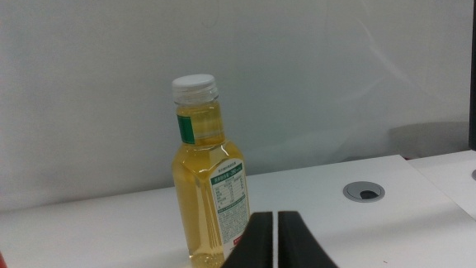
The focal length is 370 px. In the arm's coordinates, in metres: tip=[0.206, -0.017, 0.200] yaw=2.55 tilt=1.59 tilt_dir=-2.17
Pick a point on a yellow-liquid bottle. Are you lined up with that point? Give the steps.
Yellow-liquid bottle: at (209, 184)
Where the gripper would land if it went straight down: below the picture
Gap right in the picture ≈ -0.061 m
Gap up in the picture ≈ 0.204 m
Picture right, in the arm's axes = (cos(yaw), sin(yaw)) = (cos(2.55), sin(2.55)) = (-0.830, 0.558)
Picture up, in the arm's axes = (-sin(yaw), cos(yaw)) = (-0.558, -0.830)
Move = gap right × picture right + gap up × picture up = -0.061 × (-0.830, 0.558) + 0.204 × (-0.558, -0.830) = (-0.063, -0.203) m
Target = tip + move = (0.206, -0.017) + (-0.063, -0.203) = (0.143, -0.220) m
Distance to move = √((-0.063)² + (-0.203)²) = 0.213 m
Lined up (within 0.02 m)? 0.213 ≥ 0.02, so no
